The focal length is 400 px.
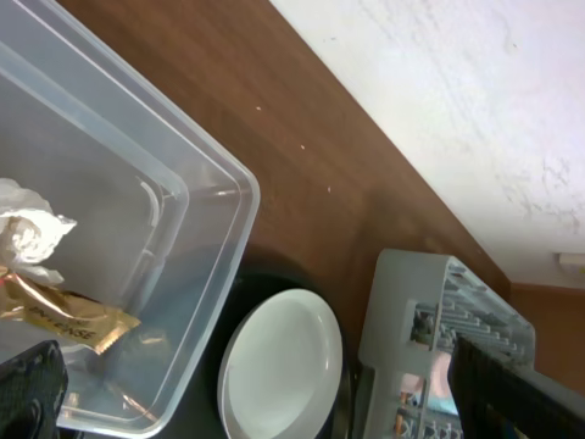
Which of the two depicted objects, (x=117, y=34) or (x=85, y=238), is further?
(x=117, y=34)

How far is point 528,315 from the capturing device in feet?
3.472

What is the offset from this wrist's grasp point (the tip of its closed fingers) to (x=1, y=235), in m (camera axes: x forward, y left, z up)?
(0.118, 0.158, 0.025)

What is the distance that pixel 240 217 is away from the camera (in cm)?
28.8

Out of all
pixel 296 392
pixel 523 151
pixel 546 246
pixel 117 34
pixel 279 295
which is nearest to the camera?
pixel 117 34

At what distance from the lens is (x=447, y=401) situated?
25.70 inches

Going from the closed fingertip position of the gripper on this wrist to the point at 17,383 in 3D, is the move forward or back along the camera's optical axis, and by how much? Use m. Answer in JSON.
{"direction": "back", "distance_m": 0.022}

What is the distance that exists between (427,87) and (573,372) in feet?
2.716

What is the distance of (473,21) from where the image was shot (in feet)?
1.366

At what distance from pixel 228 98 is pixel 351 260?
0.282 meters

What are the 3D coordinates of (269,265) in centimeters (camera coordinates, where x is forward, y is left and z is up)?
(44.5, 2.6, -5.1)

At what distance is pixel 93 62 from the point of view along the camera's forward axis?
21.9 cm

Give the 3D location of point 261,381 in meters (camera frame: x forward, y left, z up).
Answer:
(0.426, 0.034, -0.175)

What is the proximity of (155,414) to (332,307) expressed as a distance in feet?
1.033

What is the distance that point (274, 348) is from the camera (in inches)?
17.39

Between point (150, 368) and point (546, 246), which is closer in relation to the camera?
point (150, 368)

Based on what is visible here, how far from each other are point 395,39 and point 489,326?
602 millimetres

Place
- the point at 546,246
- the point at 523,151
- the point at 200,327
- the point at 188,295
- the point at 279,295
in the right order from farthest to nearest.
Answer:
the point at 546,246 → the point at 523,151 → the point at 279,295 → the point at 188,295 → the point at 200,327

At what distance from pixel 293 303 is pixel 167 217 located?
0.610ft

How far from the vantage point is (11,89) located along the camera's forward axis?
0.259 meters

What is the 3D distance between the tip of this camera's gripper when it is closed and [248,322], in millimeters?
306

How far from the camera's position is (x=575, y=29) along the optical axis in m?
0.400

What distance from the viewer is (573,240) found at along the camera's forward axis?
0.788 meters

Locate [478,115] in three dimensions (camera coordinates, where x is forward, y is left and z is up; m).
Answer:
(0.542, -0.244, 0.138)

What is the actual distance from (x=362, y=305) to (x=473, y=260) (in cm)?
43.1

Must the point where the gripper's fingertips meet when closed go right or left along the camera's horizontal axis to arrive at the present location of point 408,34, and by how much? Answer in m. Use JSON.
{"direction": "right", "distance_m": 0.138}

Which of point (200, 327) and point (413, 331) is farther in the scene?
point (413, 331)
